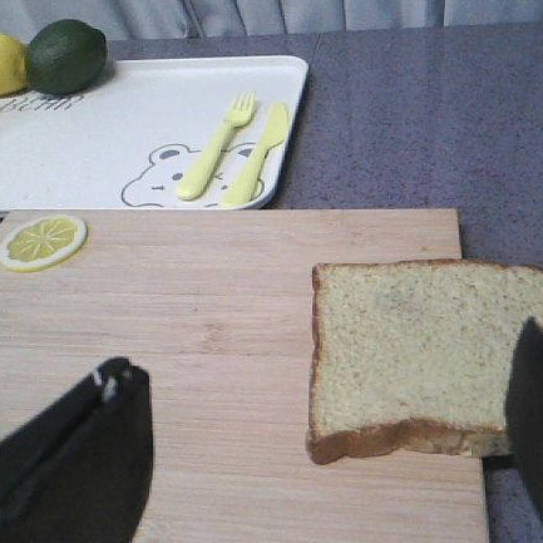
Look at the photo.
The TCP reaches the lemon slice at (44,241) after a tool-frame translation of 7.5 in left, 3.5 in down and 11.7 in forward.
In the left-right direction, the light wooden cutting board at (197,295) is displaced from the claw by 3.0 in left.
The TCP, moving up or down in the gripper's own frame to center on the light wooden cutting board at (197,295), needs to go 4.0 in down.
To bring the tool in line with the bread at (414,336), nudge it right.
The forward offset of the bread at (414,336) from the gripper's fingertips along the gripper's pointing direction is 7.2 in.
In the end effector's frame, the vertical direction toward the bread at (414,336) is down.
